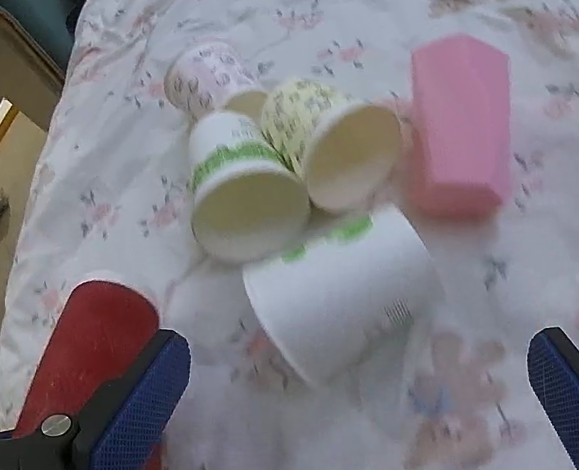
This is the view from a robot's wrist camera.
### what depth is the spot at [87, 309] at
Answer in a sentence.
The spot at [87, 309] sits 23cm from the camera.

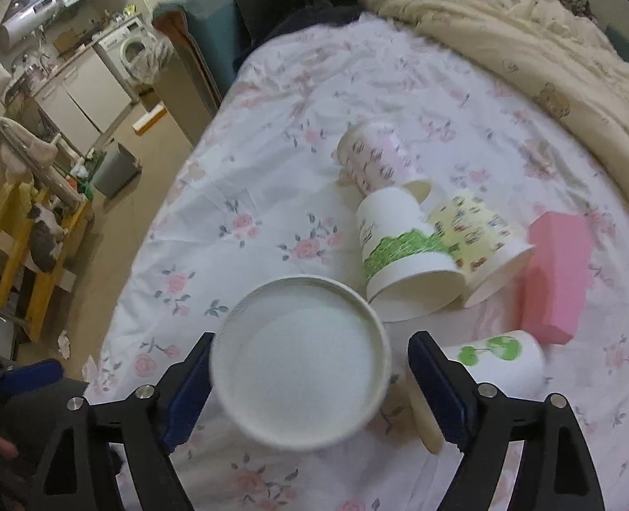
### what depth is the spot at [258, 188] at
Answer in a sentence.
The spot at [258, 188] sits 28cm from the camera.

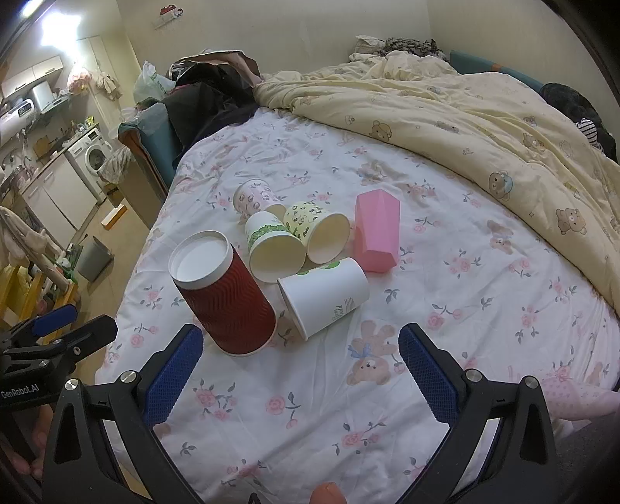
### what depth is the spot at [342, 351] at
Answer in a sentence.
The spot at [342, 351] sits 24cm from the camera.

